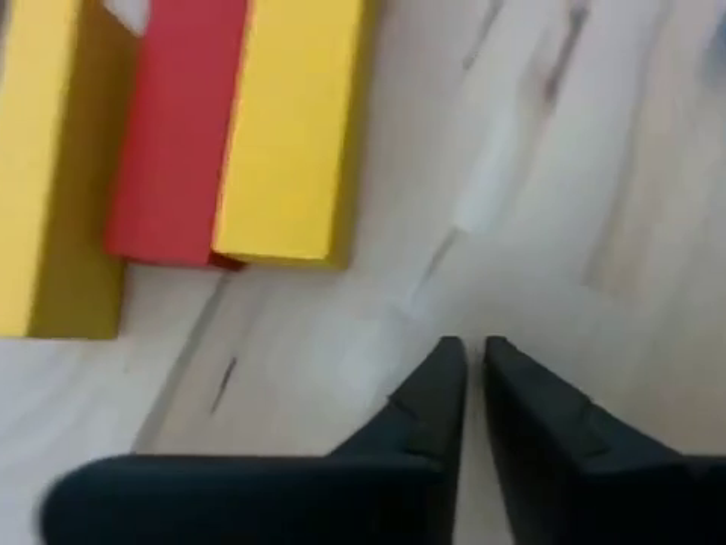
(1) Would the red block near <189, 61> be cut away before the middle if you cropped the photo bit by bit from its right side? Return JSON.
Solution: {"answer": "no"}
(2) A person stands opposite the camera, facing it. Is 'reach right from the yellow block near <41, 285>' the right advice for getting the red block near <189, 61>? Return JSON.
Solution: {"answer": "no"}
